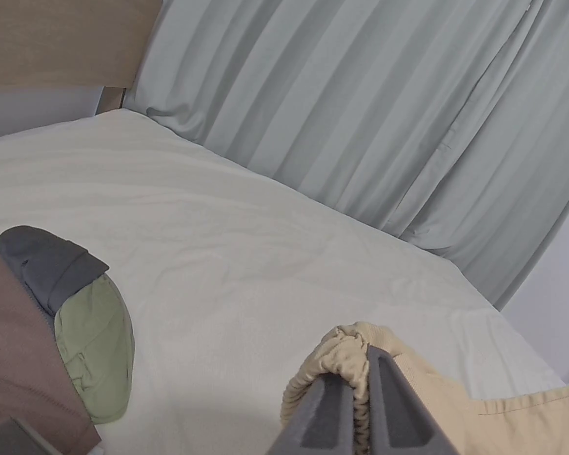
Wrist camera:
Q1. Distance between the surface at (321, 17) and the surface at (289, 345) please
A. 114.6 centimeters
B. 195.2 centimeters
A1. A.

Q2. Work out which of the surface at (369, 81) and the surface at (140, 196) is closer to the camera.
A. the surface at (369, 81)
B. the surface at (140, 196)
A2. B.

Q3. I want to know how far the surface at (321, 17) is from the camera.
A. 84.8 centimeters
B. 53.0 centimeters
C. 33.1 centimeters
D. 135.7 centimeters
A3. A.

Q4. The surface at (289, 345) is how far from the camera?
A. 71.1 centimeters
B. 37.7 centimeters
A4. B.

